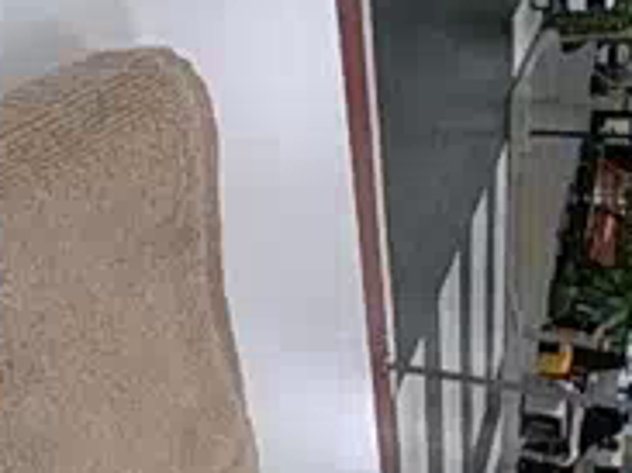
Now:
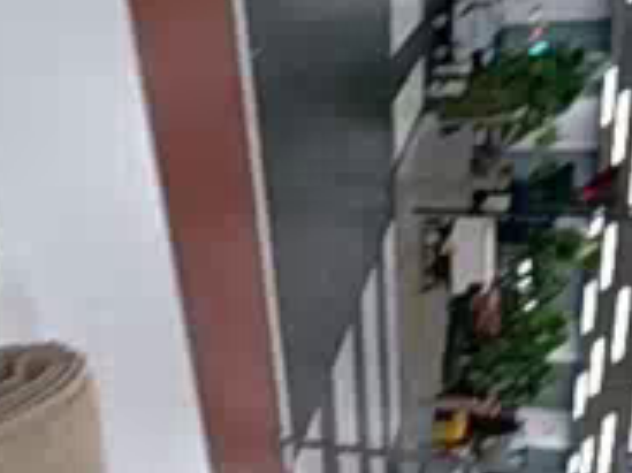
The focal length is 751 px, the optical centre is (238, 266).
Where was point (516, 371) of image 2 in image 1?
[629, 305]
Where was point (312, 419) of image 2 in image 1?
[417, 346]
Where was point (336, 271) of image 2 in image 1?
[446, 194]
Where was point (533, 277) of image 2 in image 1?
out of view
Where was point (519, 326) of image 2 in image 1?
out of view
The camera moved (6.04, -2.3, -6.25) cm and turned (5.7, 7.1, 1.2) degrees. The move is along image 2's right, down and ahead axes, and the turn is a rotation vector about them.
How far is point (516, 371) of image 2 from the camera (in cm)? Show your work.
Match in image 1: (629, 305)
Lens distortion: small
Without the rotation = (629, 305) rotated by (-5.7, -7.1, -1.2) degrees = (522, 370)
Shift in x = 522 - 516 = 6 px, too small to triangulate
Estimated depth: about 1011.1 cm
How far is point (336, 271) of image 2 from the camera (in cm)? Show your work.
Match in image 1: (446, 194)
Lens distortion: small
Without the rotation = (446, 194) rotated by (-5.7, -7.1, -1.2) degrees = (347, 267)
Shift in x = 347 - 336 = 11 px
Pixels from centre = 347 - 238 = 109 px
Depth = (focal length * move right - pixels from centre * move ahead) / shift = (751 * 6.04 - 109 * (-6.25)) / 11 = (4536.04 - (-681.25)) / 11 = 5217.29 / 11 = 474.3 cm
